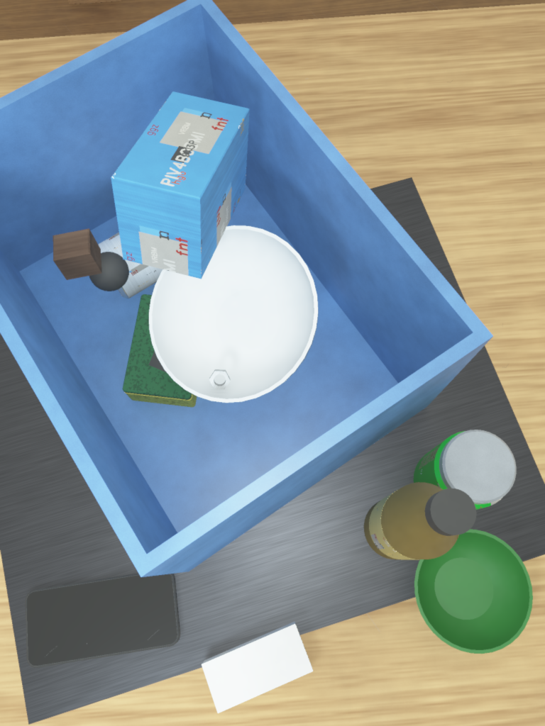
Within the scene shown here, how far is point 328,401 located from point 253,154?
0.904 ft

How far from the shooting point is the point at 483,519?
24.83 inches

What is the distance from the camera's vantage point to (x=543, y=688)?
584 millimetres

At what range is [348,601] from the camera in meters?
0.609

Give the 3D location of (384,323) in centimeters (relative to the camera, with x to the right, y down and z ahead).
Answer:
(10.9, -3.8, 60.6)

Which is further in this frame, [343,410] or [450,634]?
[343,410]

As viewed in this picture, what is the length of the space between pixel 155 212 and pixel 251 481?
0.304 meters

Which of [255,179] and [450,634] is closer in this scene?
[450,634]

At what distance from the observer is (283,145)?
57.5cm

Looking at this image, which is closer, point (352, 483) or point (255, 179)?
point (352, 483)

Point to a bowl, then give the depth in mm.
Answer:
[475,593], 606 mm

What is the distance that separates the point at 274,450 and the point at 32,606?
0.919ft

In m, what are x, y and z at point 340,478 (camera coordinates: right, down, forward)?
(0.071, 0.120, 0.645)

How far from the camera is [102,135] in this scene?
618mm

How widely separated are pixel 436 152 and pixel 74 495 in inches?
22.77

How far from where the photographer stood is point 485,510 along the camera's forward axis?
633mm

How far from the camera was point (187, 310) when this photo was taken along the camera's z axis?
582 mm

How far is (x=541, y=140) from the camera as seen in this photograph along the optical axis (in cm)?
76.7
